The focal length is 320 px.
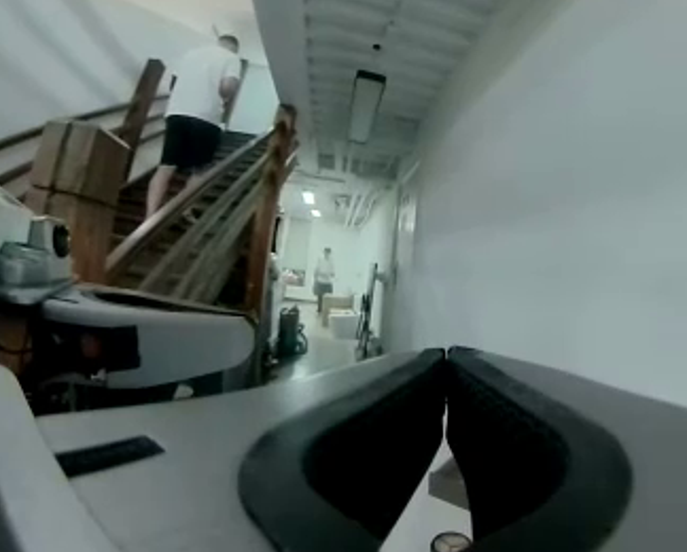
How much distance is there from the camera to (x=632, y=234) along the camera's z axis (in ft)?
1.811

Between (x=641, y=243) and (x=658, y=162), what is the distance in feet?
0.654

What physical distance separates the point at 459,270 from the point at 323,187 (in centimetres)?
331.4

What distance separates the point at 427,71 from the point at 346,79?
0.868 metres

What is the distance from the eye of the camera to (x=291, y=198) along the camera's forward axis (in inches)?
184.60

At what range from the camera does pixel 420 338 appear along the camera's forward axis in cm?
223.0

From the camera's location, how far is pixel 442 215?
2135mm

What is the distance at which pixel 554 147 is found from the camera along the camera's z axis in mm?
885

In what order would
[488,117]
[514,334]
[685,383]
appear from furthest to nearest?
[488,117], [514,334], [685,383]

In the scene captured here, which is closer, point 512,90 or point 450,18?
point 512,90

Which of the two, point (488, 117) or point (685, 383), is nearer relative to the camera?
point (685, 383)

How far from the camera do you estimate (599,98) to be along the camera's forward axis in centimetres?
63.5

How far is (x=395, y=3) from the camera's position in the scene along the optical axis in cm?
170.3

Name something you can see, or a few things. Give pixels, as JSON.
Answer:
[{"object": "compact", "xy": [450, 548]}]

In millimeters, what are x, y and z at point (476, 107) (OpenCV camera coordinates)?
(823, -1080, 1741)

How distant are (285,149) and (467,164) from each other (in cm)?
213.5

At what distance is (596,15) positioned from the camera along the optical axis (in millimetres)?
584

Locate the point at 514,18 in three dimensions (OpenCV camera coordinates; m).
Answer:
(0.897, -1.450, 1.232)
